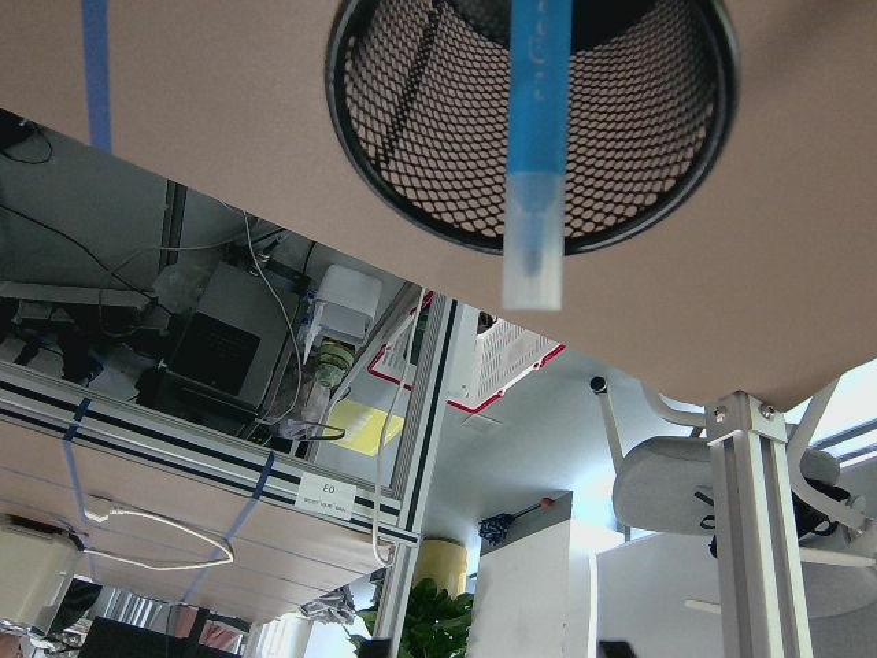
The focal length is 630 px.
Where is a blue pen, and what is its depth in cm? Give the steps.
Position in the image: (530, 273)
Edge pixels: (509, 153), (565, 155)
Span in pixels = √((565 - 509)² + (155 - 153)²) = 56 px
Physical span ≈ 1.5 cm
Depth = focal length × physical span / span in pixels = 630 × 1.5 / 56 = 16.9 cm
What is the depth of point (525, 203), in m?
0.173
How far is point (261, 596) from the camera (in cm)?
151.2
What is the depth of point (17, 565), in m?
1.234
